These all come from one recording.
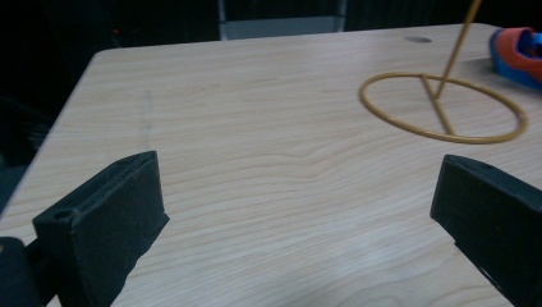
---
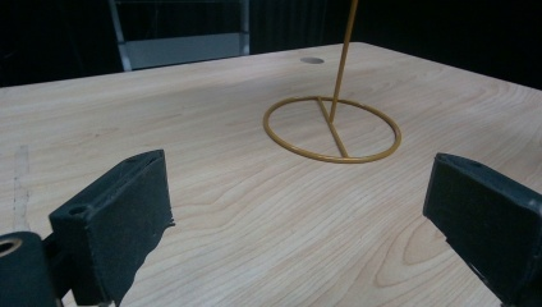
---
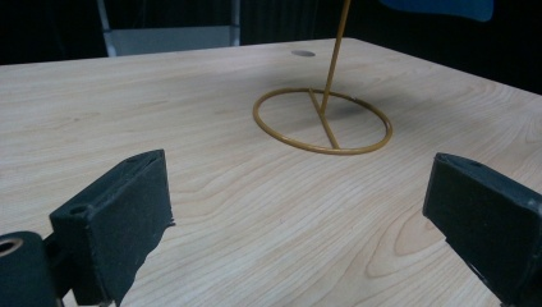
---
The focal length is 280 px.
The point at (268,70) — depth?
Somewhere near 46 centimeters.
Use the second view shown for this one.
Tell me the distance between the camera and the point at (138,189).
I'd estimate 7 centimeters.
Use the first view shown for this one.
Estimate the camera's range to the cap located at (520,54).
It's 32 centimeters away.
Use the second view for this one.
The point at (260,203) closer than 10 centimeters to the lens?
no
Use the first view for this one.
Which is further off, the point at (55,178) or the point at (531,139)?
The point at (531,139), by depth.
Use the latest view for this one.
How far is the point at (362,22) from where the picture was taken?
169 centimeters from the camera.
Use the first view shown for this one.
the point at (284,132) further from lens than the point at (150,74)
no
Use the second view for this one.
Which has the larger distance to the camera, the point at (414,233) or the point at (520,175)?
The point at (520,175), by depth.
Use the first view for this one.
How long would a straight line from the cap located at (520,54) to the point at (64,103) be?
My estimate is 144 centimeters.
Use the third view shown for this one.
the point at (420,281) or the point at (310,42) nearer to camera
Looks like the point at (420,281).
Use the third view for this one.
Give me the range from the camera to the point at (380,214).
The point at (380,214) sits about 20 centimeters away.
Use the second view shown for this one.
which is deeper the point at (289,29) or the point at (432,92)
Probably the point at (289,29).
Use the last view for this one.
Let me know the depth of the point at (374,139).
29 centimeters or so.
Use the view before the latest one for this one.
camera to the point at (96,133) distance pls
The depth is 29 centimeters.
